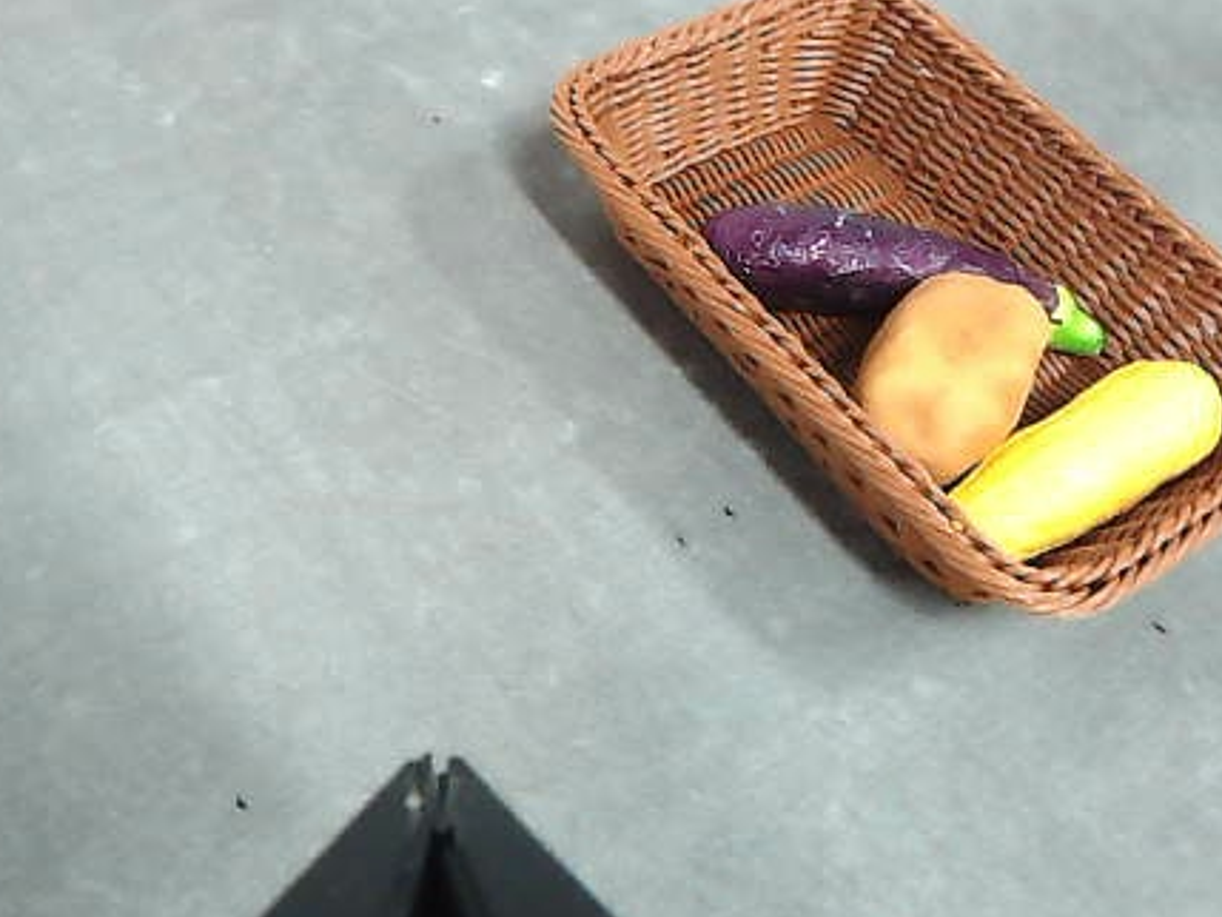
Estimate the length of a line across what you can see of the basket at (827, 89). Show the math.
True size ~ 29.3 cm
Opposite edges: (687, 24), (1203, 539)
Apparent size = sqrt((1203 - 687)**2 + (539 - 24)**2) = 729 px
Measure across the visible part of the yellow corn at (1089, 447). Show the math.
True size ~ 4.2 cm
Opposite edges: (1065, 409), (1127, 507)
Apparent size = sqrt((1127 - 1065)**2 + (507 - 409)**2) = 116 px
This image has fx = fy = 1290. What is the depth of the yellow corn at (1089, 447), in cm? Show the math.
Distance = focal length * true size / apparent size = 1290 * 4.2 / 116 = 46.7 cm
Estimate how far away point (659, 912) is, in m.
0.416
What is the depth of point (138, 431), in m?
0.499
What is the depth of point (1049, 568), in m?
0.425
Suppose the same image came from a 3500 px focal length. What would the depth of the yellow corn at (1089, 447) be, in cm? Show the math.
Distance = focal length * true size / apparent size = 3500 * 4.2 / 116 = 126.7 cm
